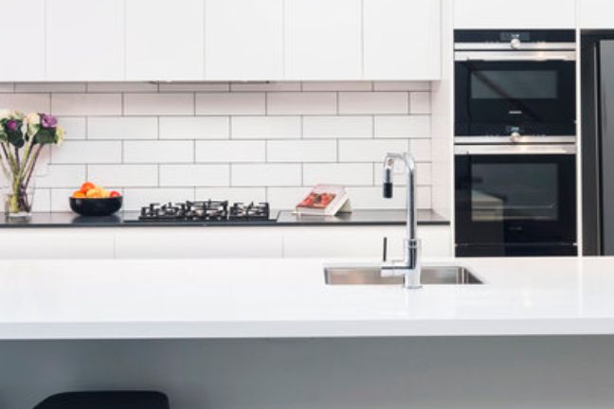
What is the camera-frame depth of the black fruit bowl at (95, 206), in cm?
386.1
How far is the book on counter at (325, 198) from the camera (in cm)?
384.2
